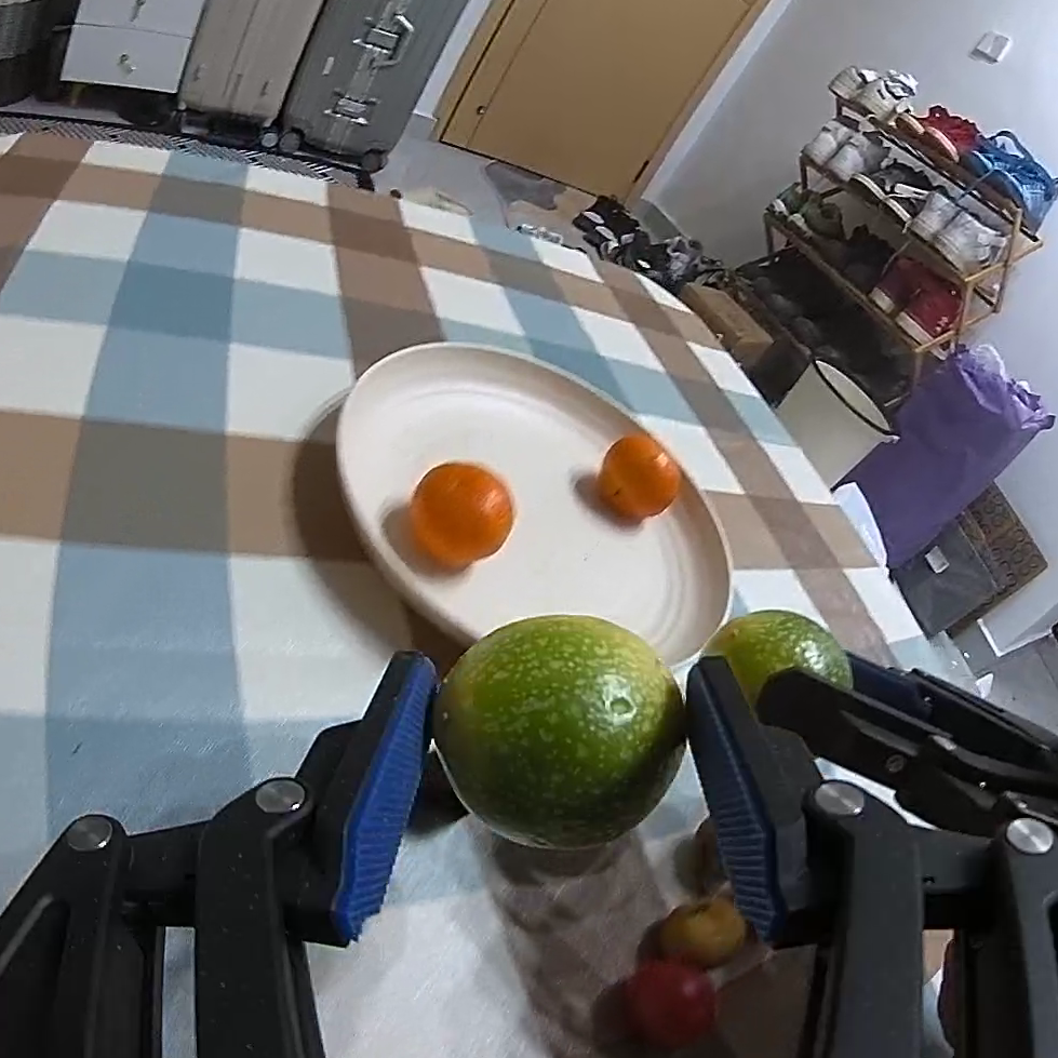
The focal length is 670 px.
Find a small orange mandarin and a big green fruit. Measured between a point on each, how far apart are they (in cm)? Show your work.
Small orange mandarin: pixel (460, 509), depth ≈ 24.4 cm
Big green fruit: pixel (557, 714), depth ≈ 10.5 cm
Offset across the image ≈ 4.8 cm
Depth offset = 24.4 - 10.5 = 13.9 cm
Total distance = √(offset across the image² + depth offset²) = √(4.8² + 13.9²) = 14.7 cm
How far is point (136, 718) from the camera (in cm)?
16.1
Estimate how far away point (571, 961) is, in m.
0.174
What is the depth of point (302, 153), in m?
1.510
